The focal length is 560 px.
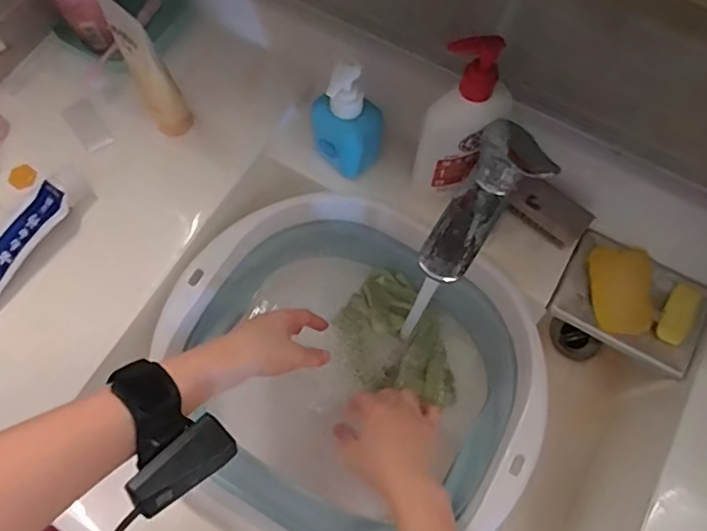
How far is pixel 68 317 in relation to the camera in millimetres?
547

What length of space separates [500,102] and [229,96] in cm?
31.5

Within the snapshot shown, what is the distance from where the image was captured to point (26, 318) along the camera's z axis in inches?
21.05

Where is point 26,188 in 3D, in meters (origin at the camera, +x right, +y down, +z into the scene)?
(-0.332, -0.078, 0.566)

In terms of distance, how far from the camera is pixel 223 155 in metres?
0.628

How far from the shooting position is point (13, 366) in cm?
52.6

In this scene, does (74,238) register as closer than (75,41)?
Yes

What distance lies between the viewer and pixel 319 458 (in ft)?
1.742

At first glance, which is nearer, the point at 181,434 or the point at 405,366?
the point at 181,434

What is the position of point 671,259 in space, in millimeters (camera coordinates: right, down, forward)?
(322, -6, 562)

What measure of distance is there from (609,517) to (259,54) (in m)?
0.584

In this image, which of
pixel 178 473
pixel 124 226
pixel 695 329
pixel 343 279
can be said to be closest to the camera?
pixel 178 473

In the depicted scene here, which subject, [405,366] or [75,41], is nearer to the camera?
[405,366]

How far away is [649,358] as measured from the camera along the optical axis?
0.520m

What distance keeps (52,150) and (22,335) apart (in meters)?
0.198

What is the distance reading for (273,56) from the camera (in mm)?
615

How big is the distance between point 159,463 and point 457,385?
33.1cm

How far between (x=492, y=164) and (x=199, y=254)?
0.944 feet

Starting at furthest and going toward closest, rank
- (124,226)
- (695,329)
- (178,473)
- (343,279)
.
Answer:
(343,279)
(124,226)
(695,329)
(178,473)

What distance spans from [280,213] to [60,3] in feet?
0.991

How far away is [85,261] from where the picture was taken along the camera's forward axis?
559 mm

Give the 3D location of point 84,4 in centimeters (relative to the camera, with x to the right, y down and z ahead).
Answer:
(-27.5, -26.7, 57.0)

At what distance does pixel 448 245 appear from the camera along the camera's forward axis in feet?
1.502
